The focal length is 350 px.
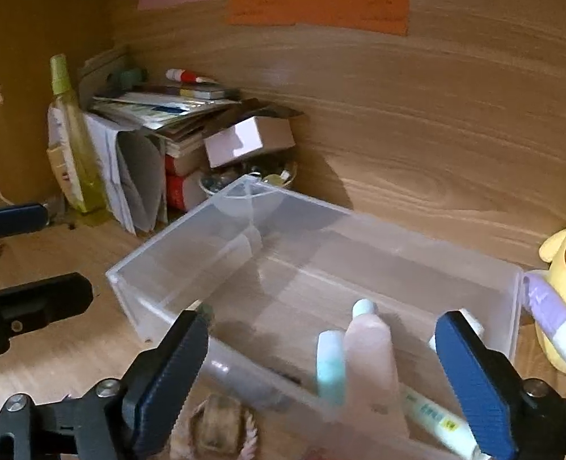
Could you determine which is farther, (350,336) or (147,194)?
(147,194)

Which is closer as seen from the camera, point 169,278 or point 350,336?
point 350,336

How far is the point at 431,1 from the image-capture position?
0.242 meters

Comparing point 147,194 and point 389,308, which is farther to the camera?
point 147,194

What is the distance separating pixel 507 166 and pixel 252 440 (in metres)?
0.319

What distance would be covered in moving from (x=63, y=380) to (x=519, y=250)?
45.9 cm

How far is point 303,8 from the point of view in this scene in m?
0.310

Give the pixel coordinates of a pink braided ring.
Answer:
(222, 440)

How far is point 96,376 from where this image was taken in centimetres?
24.2

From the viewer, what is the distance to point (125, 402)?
6.8 centimetres

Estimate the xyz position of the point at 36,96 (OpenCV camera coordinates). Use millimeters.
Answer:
(-374, -194, 401)

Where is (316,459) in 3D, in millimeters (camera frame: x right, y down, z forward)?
(18, 148, 191)

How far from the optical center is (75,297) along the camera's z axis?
128 millimetres

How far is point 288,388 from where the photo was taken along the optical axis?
0.162 m

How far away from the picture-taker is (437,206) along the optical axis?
0.346 metres

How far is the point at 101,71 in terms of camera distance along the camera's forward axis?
16.63 inches

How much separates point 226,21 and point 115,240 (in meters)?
0.293

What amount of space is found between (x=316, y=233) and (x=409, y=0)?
0.768 ft
